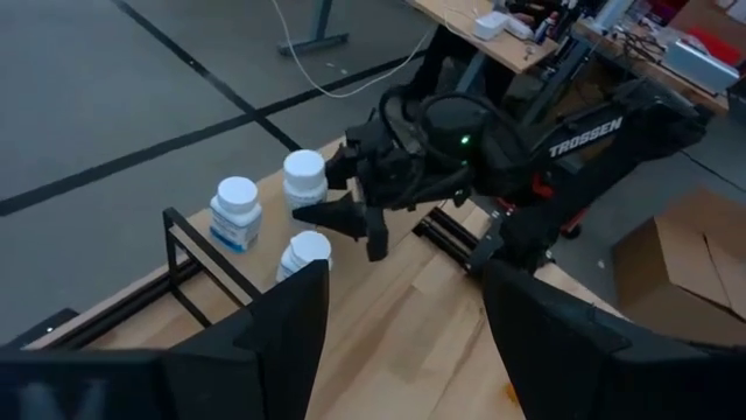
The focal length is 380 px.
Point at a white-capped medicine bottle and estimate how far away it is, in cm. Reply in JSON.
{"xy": [304, 184], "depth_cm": 43.1}
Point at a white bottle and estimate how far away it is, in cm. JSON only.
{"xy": [234, 204], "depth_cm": 38.6}
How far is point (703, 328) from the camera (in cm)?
194.9
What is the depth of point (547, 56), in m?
2.202
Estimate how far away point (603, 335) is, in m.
0.064
